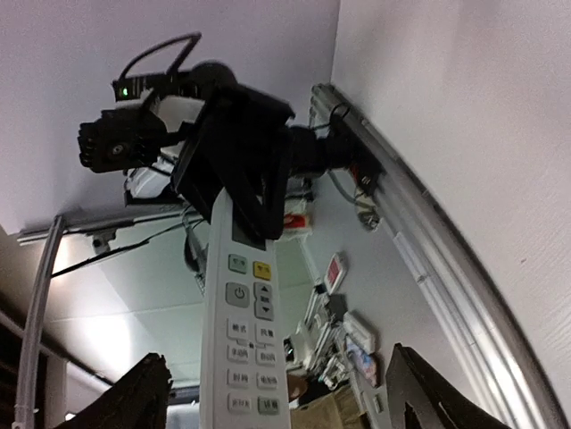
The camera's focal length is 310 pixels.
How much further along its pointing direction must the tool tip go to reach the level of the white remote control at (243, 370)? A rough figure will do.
1 cm.
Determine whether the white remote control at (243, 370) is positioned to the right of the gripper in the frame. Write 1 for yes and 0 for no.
0
